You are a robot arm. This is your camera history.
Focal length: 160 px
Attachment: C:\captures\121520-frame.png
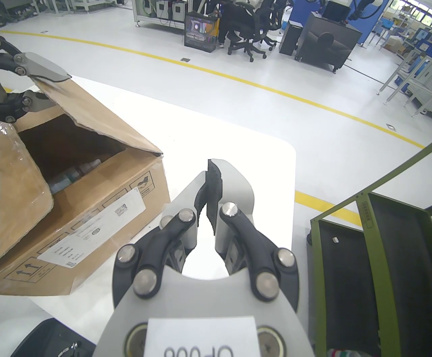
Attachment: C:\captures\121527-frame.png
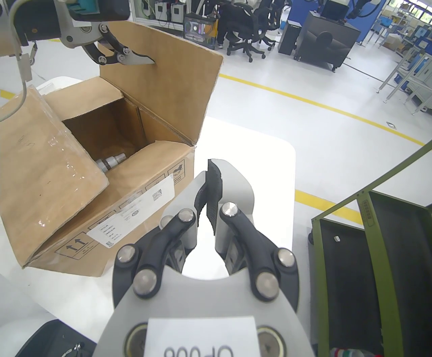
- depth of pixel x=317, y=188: 1.19 metres
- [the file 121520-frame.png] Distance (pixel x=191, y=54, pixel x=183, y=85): 0.94 metres
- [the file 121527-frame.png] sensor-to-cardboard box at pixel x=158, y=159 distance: 0.25 metres
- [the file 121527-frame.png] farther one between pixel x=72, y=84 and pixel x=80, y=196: Pixel x=72, y=84
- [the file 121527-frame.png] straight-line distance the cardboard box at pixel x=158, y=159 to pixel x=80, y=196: 0.11 metres
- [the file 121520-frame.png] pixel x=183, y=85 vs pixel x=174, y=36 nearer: Pixel x=183, y=85
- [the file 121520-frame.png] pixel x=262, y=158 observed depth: 0.47 metres
